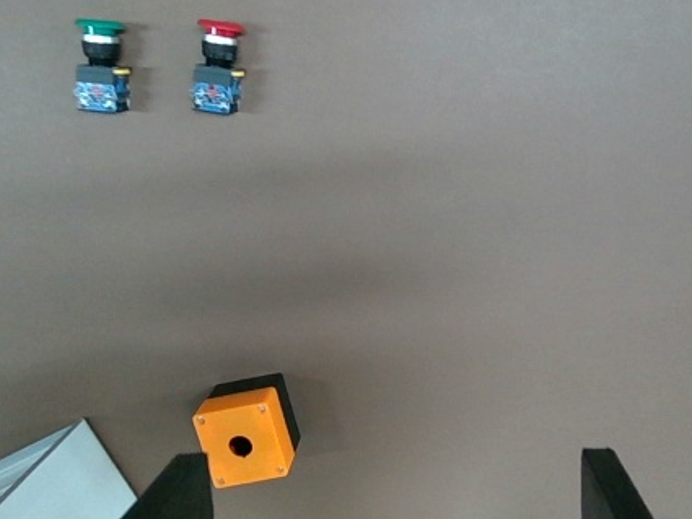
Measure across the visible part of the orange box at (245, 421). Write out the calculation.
Physical span ~ 9.8 cm
Edge pixels: (237, 380), (257, 481)
Span in the image = sqrt((257 - 237)**2 + (481 - 380)**2) = 103 px
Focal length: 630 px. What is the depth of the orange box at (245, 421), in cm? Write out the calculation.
Depth = focal length * physical span / span in the image = 630 * 9.8 / 103 = 59.9 cm
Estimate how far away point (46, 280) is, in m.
0.61
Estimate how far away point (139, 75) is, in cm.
56.7
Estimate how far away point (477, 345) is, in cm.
62.9
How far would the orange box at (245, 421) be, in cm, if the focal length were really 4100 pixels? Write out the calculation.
Depth = focal length * physical span / span in the image = 4100 * 9.8 / 103 = 390.1 cm
